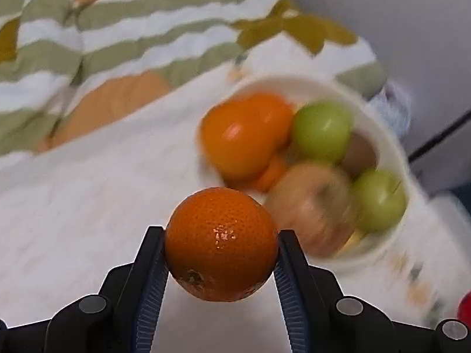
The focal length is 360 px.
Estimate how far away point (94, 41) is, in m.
0.635
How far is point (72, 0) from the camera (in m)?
0.631
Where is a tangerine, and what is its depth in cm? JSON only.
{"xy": [219, 233], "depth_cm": 9.6}
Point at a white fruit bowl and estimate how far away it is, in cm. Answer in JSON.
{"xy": [300, 90], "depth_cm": 36.3}
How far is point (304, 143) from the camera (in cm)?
27.2
